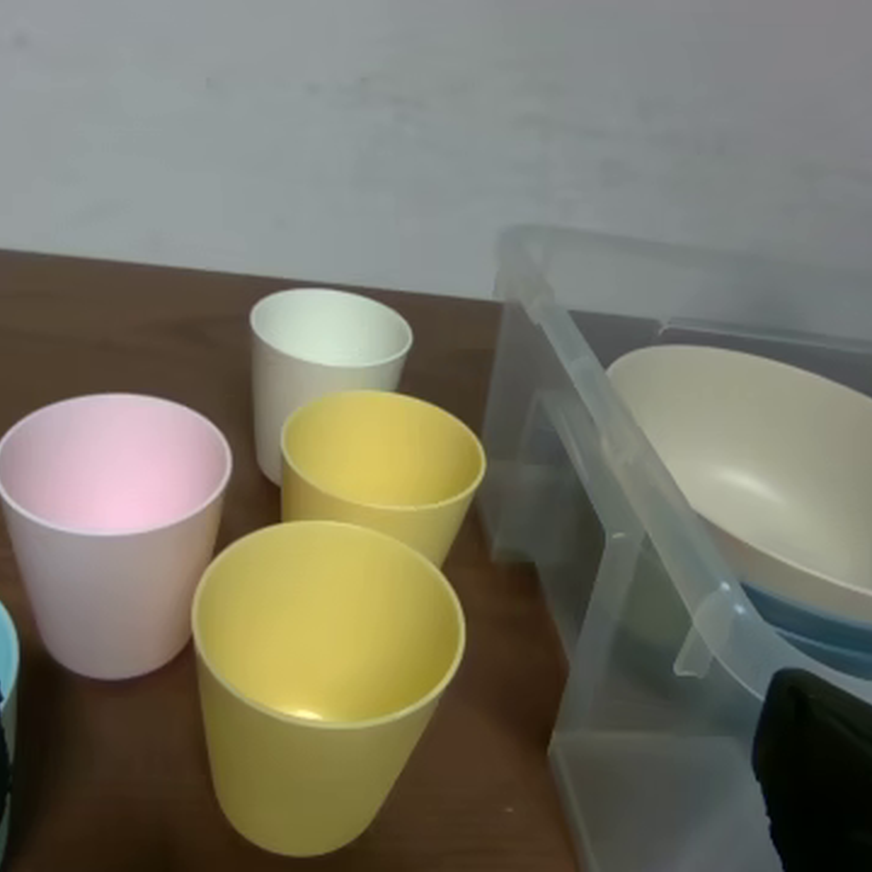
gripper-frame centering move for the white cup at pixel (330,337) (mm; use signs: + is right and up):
[-19, -58]
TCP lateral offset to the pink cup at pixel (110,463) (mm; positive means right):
-96
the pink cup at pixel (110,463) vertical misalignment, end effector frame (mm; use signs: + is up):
-66
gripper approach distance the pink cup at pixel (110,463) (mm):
190
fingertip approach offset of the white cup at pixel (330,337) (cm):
30.9
